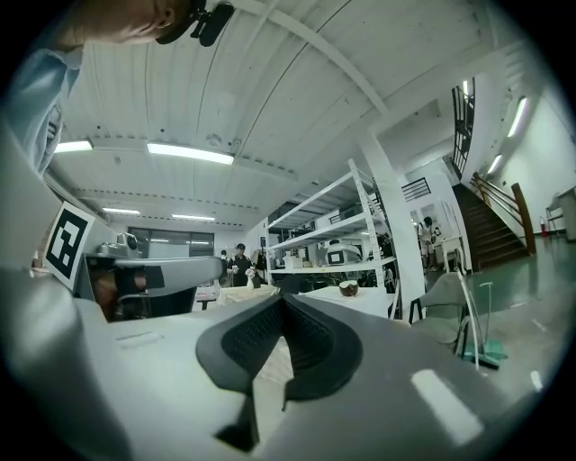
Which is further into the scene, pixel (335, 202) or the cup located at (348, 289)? Pixel (335, 202).
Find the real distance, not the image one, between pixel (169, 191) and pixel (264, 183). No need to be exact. 2.3 m.
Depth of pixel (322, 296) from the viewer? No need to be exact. 0.7 m.
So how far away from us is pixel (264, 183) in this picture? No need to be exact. 2.9 m.
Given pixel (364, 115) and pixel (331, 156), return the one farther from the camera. Pixel (331, 156).
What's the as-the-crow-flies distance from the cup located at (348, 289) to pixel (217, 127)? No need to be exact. 2.2 m.
